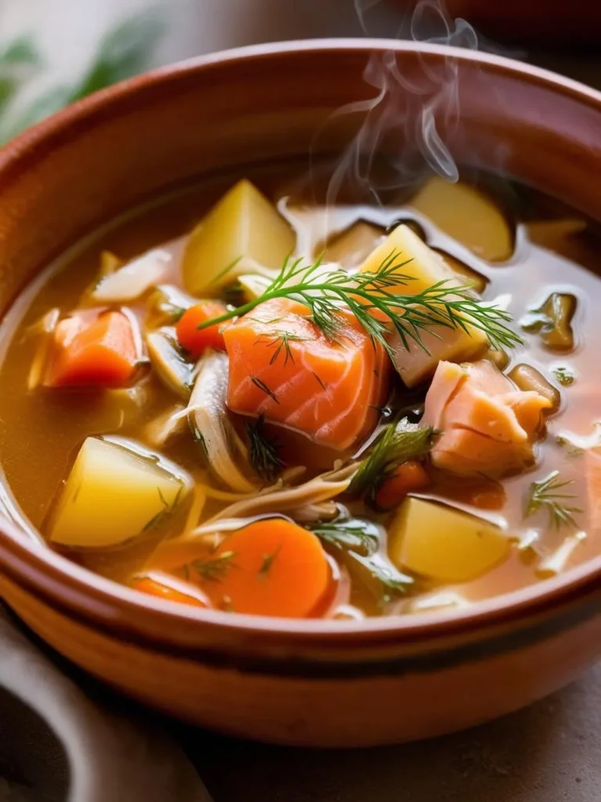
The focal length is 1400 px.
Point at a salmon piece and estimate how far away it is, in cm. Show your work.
Pixel: (305, 373)
Edge pixels: (224, 335), (377, 406)
Apparent size = √((377 − 224)² + (406 − 335)²) = 169 px
True size ≈ 4.0 cm
Distance from the camera = focal length × true size ÷ apparent size = 1400 × 4.0 ÷ 169 = 33.1 cm
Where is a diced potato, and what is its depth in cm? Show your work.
Pixel: (420, 280)
Edge pixels: (397, 226), (439, 361)
Apparent size = √((439 − 397)² + (361 − 226)²) = 141 px
True size ≈ 3.4 cm
Distance from the camera = focal length × true size ÷ apparent size = 1400 × 3.4 ÷ 141 = 33.8 cm
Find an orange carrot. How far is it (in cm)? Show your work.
Pixel: (266, 571)
Edge pixels: (191, 571), (329, 571)
Apparent size = 329 − 191 = 138 px
True size ≈ 3.0 cm
Distance from the camera = focal length × true size ÷ apparent size = 1400 × 3.0 ÷ 138 = 30.4 cm
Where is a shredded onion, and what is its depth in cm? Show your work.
Pixel: (218, 424)
Edge pixels: (205, 353), (234, 489)
Apparent size = √((234 − 205)² + (489 − 353)²) = 139 px
True size ≈ 3.3 cm
Distance from the camera = focal length × true size ÷ apparent size = 1400 × 3.3 ÷ 139 = 33.2 cm
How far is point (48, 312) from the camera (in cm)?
37.2
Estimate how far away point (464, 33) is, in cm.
43.0
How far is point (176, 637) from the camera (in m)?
0.266
